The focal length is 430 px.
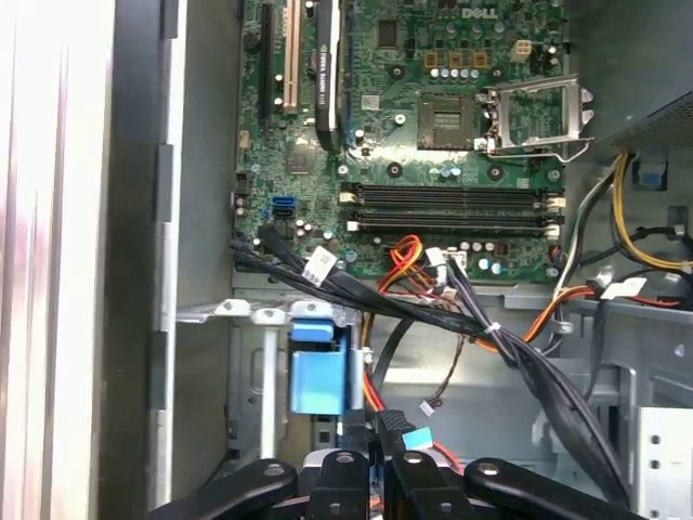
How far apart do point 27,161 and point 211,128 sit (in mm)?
126

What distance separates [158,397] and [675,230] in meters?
0.366

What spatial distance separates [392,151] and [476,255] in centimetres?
10.0

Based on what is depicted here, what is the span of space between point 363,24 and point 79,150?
246mm

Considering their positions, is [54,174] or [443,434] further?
[443,434]

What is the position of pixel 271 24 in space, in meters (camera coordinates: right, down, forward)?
(-0.055, -0.181, 0.321)

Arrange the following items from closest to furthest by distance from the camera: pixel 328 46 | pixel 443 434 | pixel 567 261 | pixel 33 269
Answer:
1. pixel 33 269
2. pixel 328 46
3. pixel 567 261
4. pixel 443 434

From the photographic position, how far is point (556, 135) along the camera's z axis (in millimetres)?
308

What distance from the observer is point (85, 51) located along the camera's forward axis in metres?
0.164

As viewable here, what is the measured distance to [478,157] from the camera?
12.65 inches

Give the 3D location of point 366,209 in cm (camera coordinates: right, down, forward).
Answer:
(1.7, -4.1, 32.0)

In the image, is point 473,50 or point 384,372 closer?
point 384,372

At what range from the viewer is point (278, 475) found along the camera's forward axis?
4.07 inches

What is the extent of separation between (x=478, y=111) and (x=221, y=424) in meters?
0.300

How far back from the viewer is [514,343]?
0.855ft

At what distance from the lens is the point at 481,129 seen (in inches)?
12.64

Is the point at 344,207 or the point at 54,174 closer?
the point at 54,174

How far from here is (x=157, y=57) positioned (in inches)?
6.71

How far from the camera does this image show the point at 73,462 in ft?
0.535

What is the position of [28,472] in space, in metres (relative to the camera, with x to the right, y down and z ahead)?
(-0.119, 0.078, 0.160)

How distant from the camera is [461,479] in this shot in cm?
11.1

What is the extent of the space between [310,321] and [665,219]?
0.987 ft

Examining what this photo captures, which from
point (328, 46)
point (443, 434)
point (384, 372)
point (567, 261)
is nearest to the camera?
point (328, 46)
